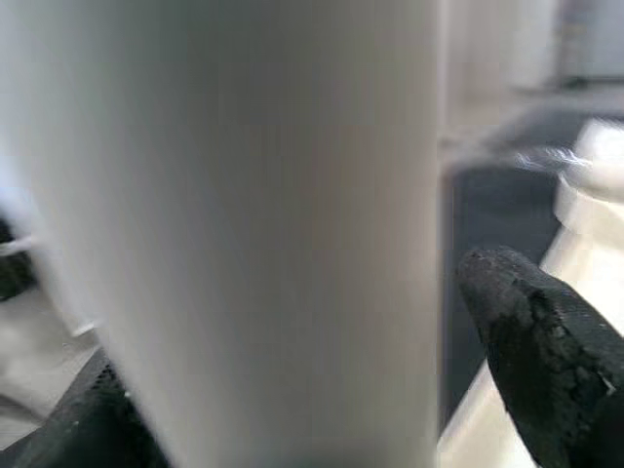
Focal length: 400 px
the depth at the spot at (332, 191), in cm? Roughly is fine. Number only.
5
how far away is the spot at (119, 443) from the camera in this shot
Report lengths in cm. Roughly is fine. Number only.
6
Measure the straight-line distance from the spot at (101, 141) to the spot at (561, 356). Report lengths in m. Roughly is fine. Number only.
0.07
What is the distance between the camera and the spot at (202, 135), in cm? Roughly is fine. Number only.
4
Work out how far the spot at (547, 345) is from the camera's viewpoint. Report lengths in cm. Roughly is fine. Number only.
6
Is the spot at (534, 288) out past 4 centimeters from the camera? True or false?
True.
